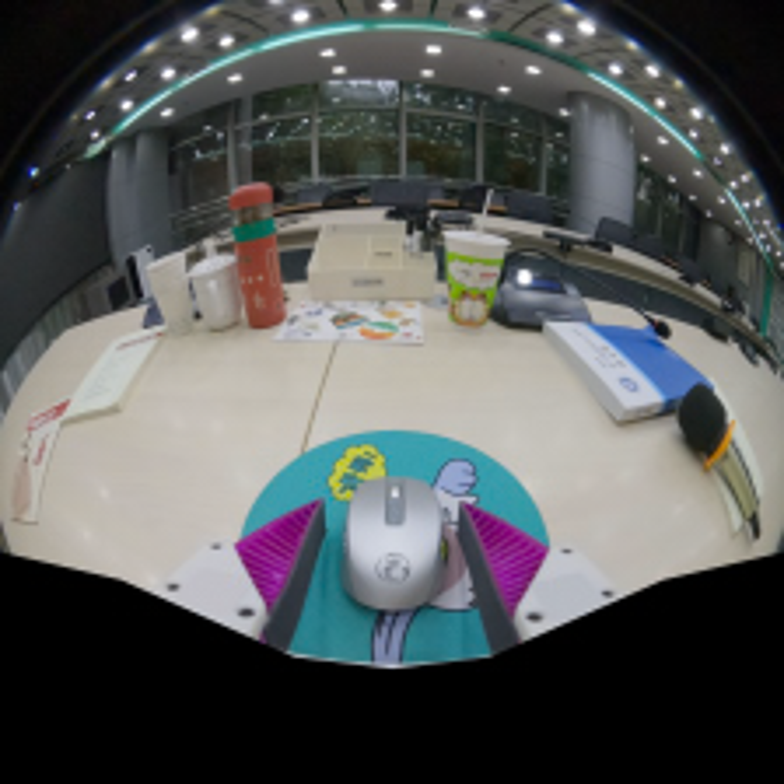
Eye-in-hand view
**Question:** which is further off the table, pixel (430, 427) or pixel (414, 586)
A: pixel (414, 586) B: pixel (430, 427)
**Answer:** A: pixel (414, 586)

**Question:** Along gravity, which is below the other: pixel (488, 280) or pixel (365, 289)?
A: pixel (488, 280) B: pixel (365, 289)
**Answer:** B: pixel (365, 289)

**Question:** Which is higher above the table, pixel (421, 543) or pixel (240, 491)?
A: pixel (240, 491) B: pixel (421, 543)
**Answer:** B: pixel (421, 543)

